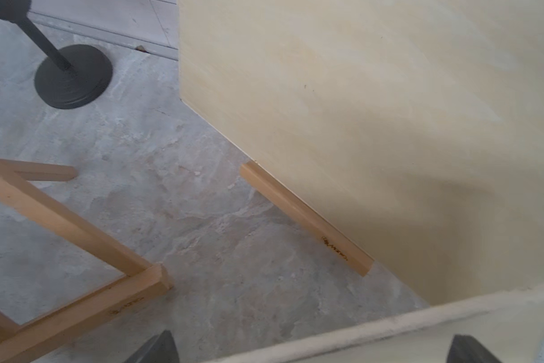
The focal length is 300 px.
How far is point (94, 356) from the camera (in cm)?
35.5
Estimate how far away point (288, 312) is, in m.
0.373
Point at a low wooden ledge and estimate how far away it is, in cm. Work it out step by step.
Pixel: (303, 217)
Opposite edges: (241, 164), (370, 269)
Span in pixels = sqrt((370 - 241)^2 + (269 - 164)^2) = 166 px
Physical span: about 19.3 cm
Distance from the camera = focal length * physical span / span in pixels = 300 * 19.3 / 166 = 34.9 cm
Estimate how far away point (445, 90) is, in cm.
21.7
